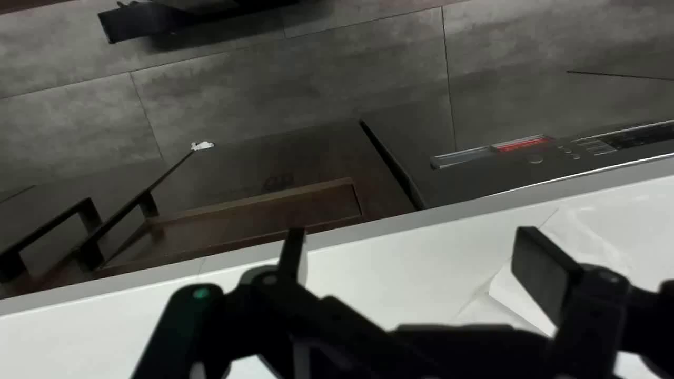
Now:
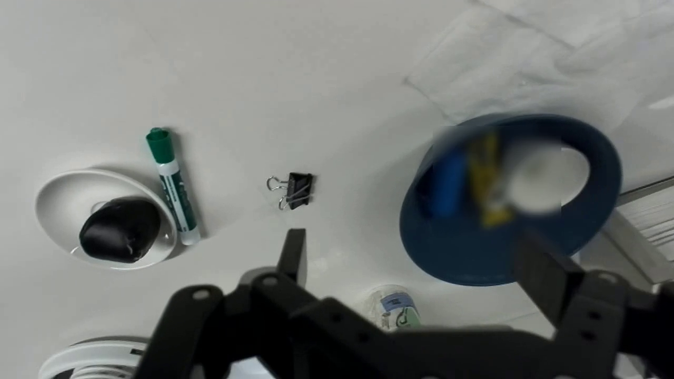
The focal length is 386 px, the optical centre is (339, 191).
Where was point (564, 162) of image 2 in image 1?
out of view
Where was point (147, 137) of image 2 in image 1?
out of view
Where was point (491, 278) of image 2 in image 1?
out of view
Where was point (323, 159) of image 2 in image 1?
out of view
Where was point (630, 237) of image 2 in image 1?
out of view
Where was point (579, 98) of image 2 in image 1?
out of view
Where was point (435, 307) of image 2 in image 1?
out of view
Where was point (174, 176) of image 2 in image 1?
out of view
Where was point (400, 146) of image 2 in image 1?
out of view
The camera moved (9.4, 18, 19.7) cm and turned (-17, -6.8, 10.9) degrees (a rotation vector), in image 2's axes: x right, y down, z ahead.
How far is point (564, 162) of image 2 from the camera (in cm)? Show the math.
Same point in image 1: out of view, so can't triangulate
Depth by eye ≈ 30.5 cm
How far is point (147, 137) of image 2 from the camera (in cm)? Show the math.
Same point in image 1: out of view, so can't triangulate
Depth by eye ≈ 30.9 cm
